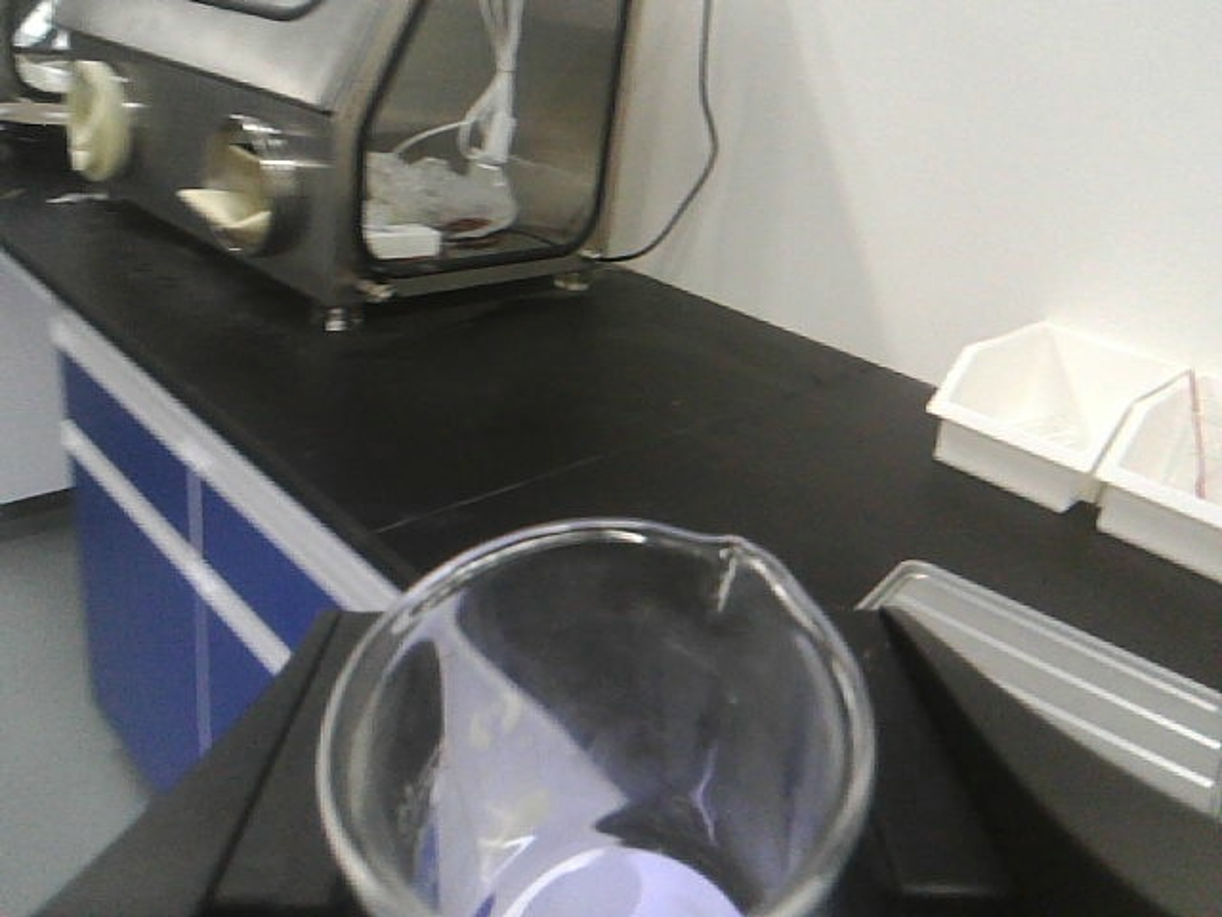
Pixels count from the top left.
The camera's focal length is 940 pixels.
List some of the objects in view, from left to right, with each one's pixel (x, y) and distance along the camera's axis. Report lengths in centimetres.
- white plastic bin: [1032, 411]; 103.0 cm
- white plastic bin: [1161, 476]; 88.8 cm

